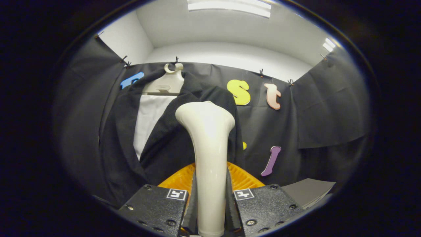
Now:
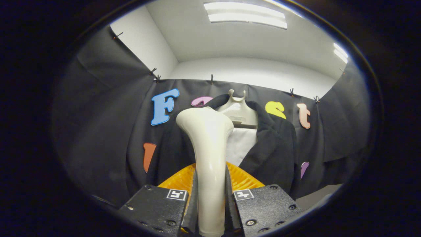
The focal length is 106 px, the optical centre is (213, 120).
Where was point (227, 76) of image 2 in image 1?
[195, 58]
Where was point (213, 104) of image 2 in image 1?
[148, 77]
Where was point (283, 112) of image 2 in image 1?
[247, 90]
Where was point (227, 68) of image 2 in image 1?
[198, 50]
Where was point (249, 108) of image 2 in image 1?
[182, 78]
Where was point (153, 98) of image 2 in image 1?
[121, 83]
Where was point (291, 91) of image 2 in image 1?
[260, 72]
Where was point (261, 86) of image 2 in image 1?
[226, 66]
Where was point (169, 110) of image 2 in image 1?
hidden
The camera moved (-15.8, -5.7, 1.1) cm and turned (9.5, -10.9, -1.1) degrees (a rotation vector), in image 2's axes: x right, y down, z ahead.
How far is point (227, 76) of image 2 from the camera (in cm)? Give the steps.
Match in image 1: (195, 58)
Lens distortion: too large to triangulate
Depth by eye ≈ 130.1 cm
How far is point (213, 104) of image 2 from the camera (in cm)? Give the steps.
Match in image 1: (148, 77)
Lens distortion: too large to triangulate
Depth by eye ≈ 31.1 cm
